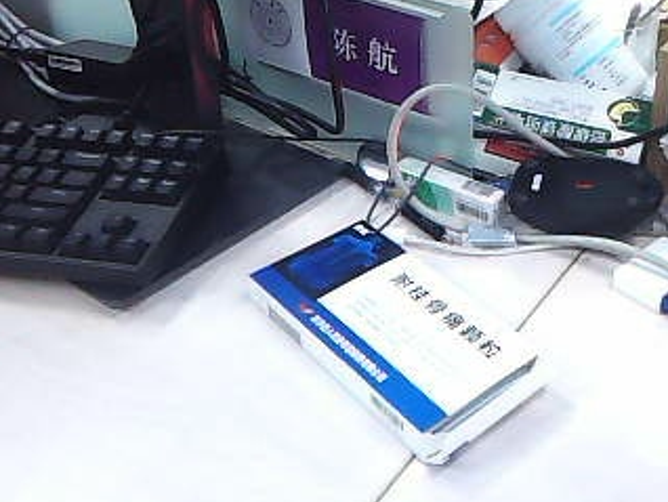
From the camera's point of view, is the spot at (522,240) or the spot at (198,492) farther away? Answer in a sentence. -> That would be the spot at (522,240).
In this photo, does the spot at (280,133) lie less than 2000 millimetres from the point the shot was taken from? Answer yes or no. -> yes
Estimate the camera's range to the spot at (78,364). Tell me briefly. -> Looks like 640 millimetres.
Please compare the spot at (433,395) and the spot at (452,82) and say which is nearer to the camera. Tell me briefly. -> The spot at (433,395), by the look of it.
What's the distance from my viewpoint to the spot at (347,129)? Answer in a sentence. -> It's roughly 772 millimetres from the lens.
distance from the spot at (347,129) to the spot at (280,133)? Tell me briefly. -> Roughly 57 millimetres.
